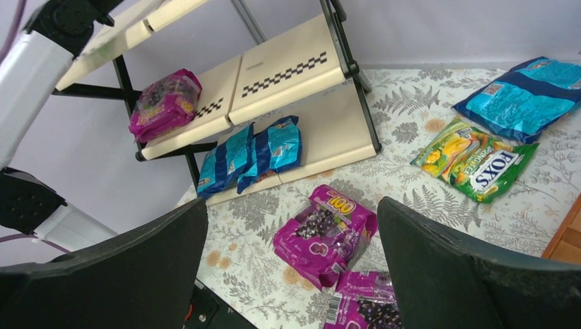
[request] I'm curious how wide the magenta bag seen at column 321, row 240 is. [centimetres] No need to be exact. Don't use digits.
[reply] sixteen centimetres
